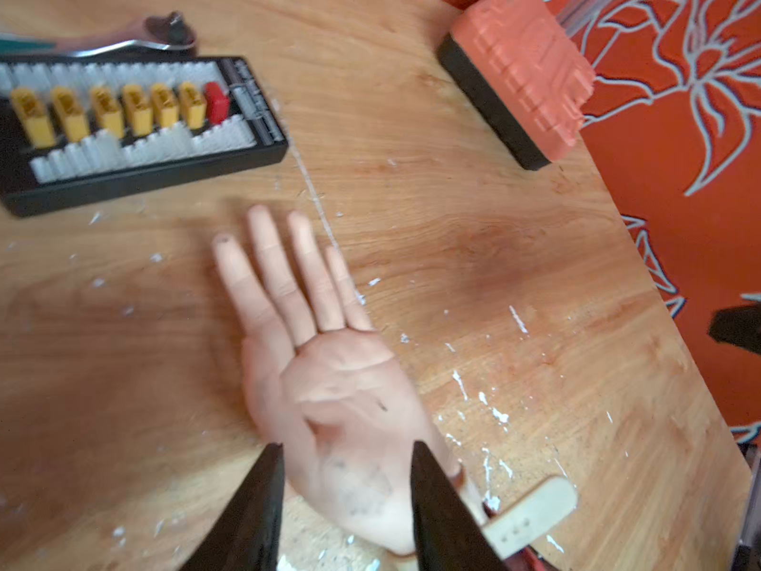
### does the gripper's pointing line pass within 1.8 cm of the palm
No.

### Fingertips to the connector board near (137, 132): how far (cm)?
17.8

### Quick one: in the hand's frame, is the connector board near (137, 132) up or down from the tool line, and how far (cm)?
up: 7.6

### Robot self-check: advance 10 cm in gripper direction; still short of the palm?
No.

